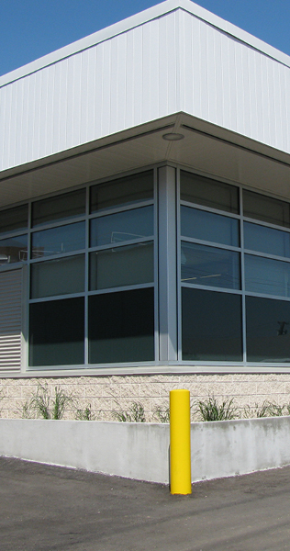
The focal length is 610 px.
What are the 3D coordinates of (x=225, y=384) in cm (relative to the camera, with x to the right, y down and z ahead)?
(134, 182, 1017)

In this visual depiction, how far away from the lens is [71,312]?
1138cm

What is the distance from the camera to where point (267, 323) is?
1180 cm

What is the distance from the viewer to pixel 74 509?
696 centimetres

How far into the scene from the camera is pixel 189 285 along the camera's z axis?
33.9 ft

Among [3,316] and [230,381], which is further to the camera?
[3,316]

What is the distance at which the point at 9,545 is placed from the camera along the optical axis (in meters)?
5.55

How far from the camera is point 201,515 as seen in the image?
6.50 meters

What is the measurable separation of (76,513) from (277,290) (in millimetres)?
6876

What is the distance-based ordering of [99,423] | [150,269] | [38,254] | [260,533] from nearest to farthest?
[260,533], [99,423], [150,269], [38,254]

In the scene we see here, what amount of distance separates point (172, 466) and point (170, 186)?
15.9 feet

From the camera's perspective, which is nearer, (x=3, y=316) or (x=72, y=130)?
(x=72, y=130)

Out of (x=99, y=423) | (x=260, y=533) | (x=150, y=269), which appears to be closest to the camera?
(x=260, y=533)

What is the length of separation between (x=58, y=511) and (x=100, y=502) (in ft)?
1.92

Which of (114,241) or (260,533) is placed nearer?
(260,533)

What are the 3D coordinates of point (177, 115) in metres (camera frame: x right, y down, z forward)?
(0.47, -2.29, 8.70)

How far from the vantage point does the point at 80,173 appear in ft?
36.3

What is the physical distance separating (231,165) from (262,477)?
5.29 meters

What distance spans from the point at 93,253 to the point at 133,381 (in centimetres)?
266

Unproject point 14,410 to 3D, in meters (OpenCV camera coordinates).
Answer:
(-2.47, 2.54, 11.47)

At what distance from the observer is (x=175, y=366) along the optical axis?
384 inches

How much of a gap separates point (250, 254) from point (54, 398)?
4571mm

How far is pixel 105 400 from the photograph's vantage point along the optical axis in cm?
1021
